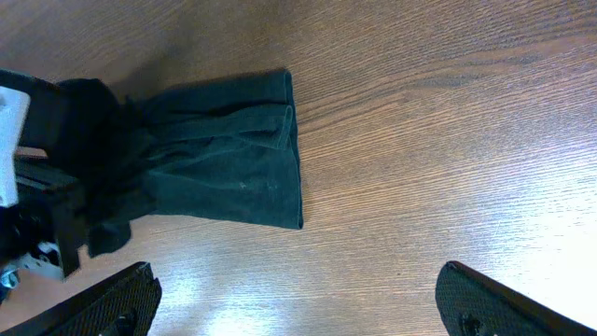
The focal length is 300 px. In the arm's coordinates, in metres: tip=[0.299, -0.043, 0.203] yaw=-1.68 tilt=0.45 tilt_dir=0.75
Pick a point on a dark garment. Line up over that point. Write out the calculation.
Dark garment: pixel (187, 152)
Going straight down, the gripper lands at: (373, 174)
Gap right in the picture ≈ -0.212 m
Gap up in the picture ≈ 0.015 m
Picture right, in the arm's axes = (cos(yaw), sin(yaw)) = (cos(-1.68), sin(-1.68)) = (-0.109, -0.994)
Picture up, in the arm's axes = (-sin(yaw), cos(yaw)) = (0.994, -0.109)
Move = gap right × picture right + gap up × picture up = -0.212 × (-0.109, -0.994) + 0.015 × (0.994, -0.109) = (0.038, 0.209) m
New position = tip + move = (0.299, -0.043) + (0.038, 0.209) = (0.337, 0.166) m
Length of the move = √(0.038² + 0.209²) = 0.212 m
Already lined up (within 0.02 m)? 0.212 ≥ 0.02, so no
